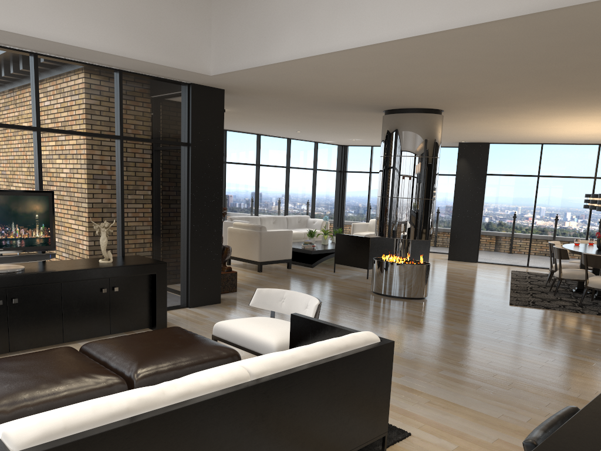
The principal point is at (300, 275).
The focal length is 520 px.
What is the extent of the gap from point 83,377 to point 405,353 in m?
3.17

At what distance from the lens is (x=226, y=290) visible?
24.8 feet

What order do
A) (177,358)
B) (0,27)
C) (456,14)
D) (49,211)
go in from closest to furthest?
(177,358)
(456,14)
(0,27)
(49,211)

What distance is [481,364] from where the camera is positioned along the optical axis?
16.2 ft

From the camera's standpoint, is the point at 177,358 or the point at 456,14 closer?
the point at 177,358

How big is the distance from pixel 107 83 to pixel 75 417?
4.72 meters

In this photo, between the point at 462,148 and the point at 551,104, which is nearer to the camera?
the point at 551,104

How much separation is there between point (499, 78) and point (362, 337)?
3645mm

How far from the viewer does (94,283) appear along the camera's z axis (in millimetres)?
5033

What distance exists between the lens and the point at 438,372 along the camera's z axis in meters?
4.67

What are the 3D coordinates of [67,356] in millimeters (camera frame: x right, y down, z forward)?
(-1463, 512, 3257)

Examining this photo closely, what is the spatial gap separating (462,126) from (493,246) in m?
3.90

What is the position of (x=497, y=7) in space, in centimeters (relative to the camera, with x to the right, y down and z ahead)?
(131, -177, 343)

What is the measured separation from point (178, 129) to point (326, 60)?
7.39ft

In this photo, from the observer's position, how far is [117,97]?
18.4 feet

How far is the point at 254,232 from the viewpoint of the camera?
31.1 feet

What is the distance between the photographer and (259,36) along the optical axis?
16.6 feet

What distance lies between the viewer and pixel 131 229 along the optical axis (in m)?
5.97

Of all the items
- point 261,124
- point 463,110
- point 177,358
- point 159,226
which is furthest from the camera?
point 261,124

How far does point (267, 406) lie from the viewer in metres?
2.30

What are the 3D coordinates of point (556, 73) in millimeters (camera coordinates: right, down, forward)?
(2383, -1883, 4831)

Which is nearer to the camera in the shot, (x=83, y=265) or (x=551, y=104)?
(x=83, y=265)

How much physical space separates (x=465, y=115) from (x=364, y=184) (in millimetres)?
6522
